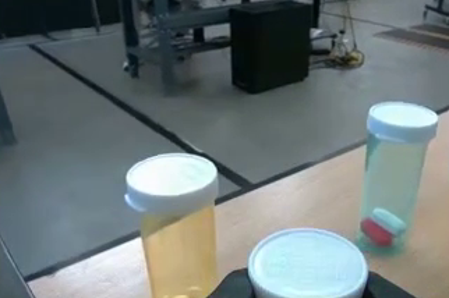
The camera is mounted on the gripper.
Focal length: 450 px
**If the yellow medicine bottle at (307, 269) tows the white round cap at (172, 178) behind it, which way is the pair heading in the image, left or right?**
right

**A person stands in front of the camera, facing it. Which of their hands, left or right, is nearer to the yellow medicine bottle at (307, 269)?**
left

